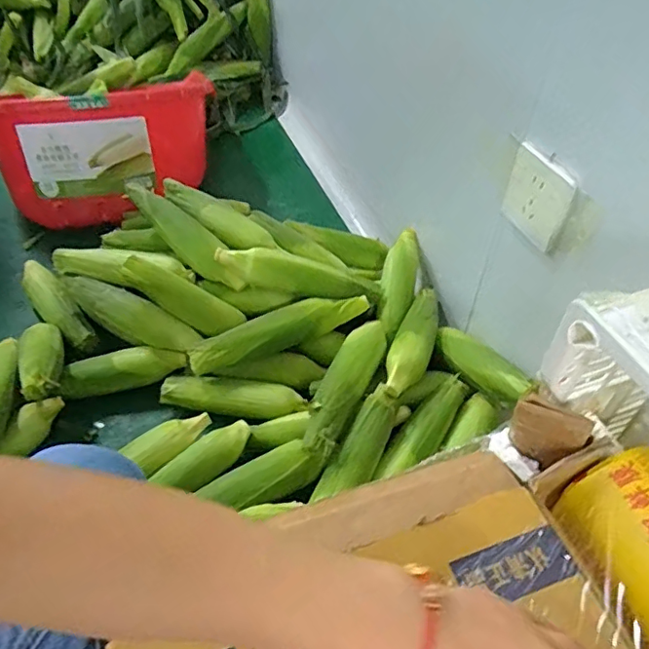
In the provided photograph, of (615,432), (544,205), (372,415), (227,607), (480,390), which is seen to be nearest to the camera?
(227,607)

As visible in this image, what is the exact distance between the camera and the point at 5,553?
0.766 ft

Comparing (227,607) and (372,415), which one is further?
(372,415)

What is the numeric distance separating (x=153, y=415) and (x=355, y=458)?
31.9 cm

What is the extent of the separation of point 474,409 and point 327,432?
0.707 feet

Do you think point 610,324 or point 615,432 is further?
point 615,432

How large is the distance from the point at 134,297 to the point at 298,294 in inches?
9.63

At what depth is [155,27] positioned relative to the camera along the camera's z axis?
53.80 inches

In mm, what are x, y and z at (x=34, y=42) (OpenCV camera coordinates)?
(-751, -730, 1425)

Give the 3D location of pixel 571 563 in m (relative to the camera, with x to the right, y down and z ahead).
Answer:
(0.172, 0.167, 0.382)

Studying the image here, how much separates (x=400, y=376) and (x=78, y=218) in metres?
0.731

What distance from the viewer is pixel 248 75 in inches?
55.91

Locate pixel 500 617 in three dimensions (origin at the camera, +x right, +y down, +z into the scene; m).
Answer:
(0.089, 0.148, 0.276)

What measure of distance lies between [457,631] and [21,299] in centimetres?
90.6

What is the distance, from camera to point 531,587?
0.371 meters

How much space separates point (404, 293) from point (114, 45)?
3.678 ft

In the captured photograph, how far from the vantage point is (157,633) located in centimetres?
24.6

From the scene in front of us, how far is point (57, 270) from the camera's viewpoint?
85.5 centimetres

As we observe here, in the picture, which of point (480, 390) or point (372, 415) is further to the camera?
point (480, 390)

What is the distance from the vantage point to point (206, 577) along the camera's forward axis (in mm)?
240

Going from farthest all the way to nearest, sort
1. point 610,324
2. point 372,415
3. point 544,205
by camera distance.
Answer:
point 372,415 → point 544,205 → point 610,324

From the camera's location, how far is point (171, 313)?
77.9 centimetres

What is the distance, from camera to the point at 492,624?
27.1 centimetres
